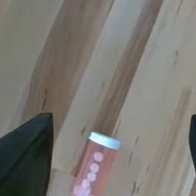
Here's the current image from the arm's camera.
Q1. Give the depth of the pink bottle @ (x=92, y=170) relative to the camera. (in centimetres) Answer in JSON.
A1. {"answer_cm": 30.4}

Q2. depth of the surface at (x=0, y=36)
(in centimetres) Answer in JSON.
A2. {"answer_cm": 30.3}

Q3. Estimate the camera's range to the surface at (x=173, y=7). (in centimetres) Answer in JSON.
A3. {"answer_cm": 32.4}

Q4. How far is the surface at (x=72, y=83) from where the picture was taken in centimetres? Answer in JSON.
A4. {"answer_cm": 31.0}

